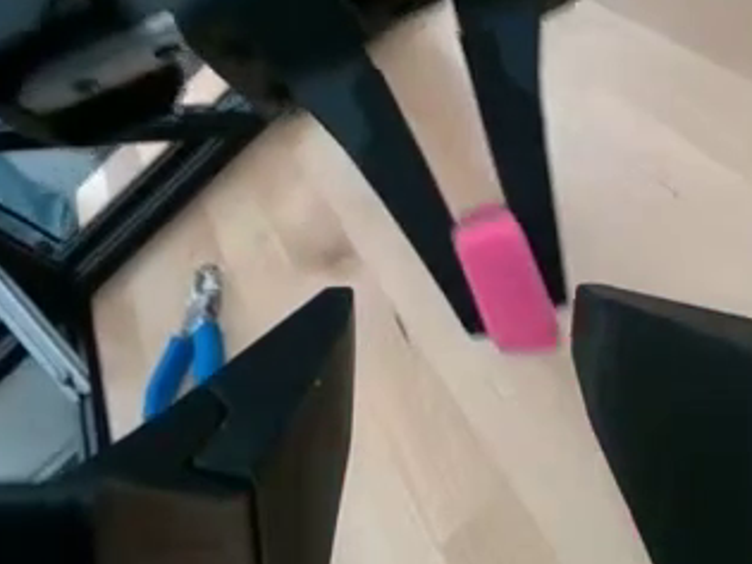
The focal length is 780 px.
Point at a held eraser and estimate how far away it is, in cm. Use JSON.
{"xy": [509, 280], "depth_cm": 14.5}
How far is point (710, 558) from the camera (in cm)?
7.3
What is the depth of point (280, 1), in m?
0.16
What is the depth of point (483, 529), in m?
0.36
